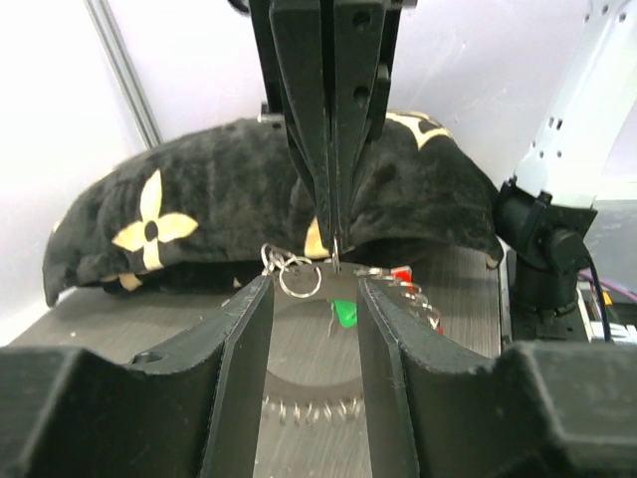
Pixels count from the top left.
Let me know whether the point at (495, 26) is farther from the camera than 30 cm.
yes
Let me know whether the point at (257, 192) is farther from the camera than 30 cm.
yes
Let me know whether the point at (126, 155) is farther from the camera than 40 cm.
yes
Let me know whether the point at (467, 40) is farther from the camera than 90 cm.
no
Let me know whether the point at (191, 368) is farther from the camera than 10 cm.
no
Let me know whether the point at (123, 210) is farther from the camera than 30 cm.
yes
